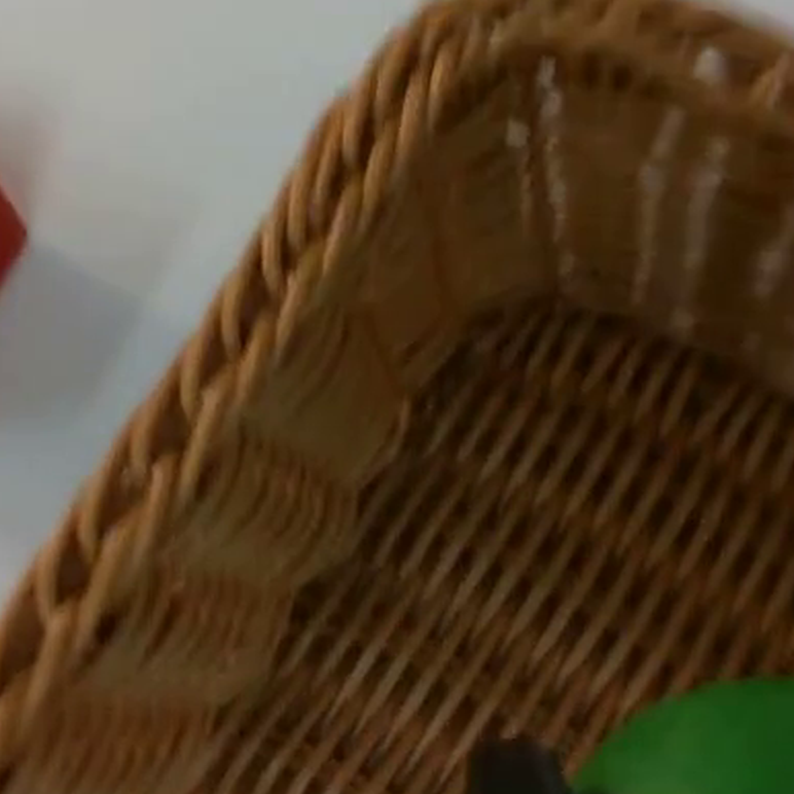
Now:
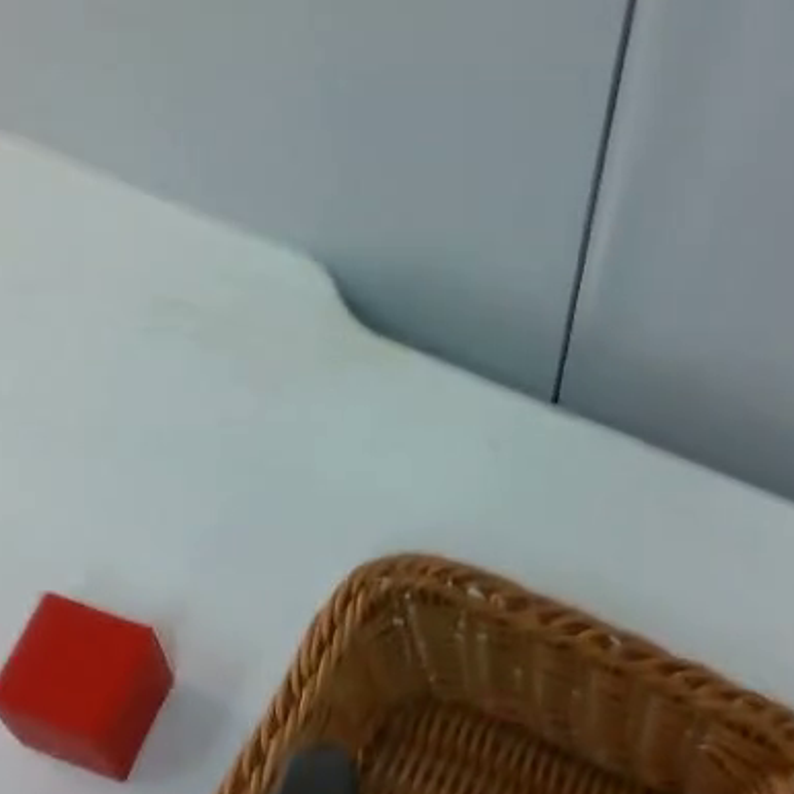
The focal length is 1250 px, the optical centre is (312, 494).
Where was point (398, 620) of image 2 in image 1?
[516, 129]
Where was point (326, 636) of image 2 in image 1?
[351, 156]
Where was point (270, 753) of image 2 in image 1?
[202, 422]
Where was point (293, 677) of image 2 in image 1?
[266, 248]
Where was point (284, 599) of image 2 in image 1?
[262, 84]
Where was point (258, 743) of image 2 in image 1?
[173, 396]
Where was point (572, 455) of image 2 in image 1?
out of view
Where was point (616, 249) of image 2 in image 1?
out of view
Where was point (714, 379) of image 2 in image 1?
out of view
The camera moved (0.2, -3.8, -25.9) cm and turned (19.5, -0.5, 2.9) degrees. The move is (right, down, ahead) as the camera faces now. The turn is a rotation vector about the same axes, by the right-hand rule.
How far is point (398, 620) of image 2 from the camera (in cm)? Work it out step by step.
Match in image 1: (516, 129)
Lens distortion: small
Corrected for the turn = (516, 129) rotated by (-19.5, 0.5, -2.9) degrees = (512, 554)
Shift in x = 512 - 398 = 114 px
Pixels from centre = 512 - 312 = 200 px
Depth = (focal length × move right - pixels from centre × move ahead) / shift = (1250 × 0.2 - 200 × (-25.9)) / 114 = (250 - (-5180)) / 114 = 5430 / 114 = 47.6 cm
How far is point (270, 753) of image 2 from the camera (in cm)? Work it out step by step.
Match in image 1: (202, 422)
Lens distortion: small
Corrected for the turn = (202, 422) rotated by (-19.5, 0.5, -2.9) degrees = (216, 863)
Shift in y = 863 - 753 = 110 px
Pixels from centre = 863 - 494 = 369 px
Depth = (focal length × move down - pixels from centre × move ahead) / shift = (1250 × (-3.8) - 369 × (-25.9)) / 110 = (-4750 - (-9557.1)) / 110 = 4807.1 / 110 = 43.7 cm
